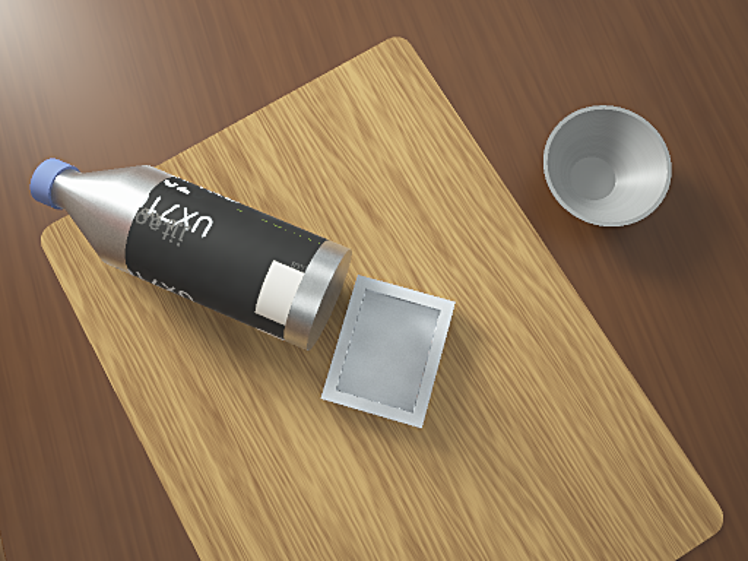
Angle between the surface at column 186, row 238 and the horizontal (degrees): 6
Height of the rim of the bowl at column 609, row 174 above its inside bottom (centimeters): 2.6
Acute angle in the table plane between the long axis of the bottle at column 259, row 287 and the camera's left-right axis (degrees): 23
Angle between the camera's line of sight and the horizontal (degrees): 80
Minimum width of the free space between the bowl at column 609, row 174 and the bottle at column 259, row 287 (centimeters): 13.6
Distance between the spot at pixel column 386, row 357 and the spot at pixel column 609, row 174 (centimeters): 20.3
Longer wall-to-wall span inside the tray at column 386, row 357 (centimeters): 6.8
